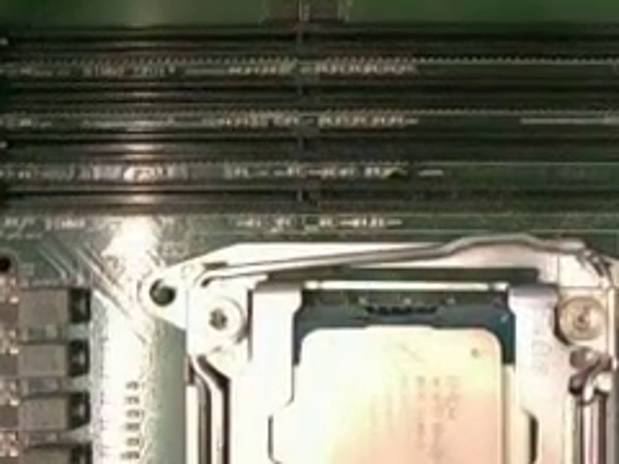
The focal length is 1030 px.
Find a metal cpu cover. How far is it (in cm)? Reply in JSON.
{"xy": [403, 406], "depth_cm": 19.4}
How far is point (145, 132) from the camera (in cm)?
20.1
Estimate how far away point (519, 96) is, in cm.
20.0
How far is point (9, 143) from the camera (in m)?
0.199
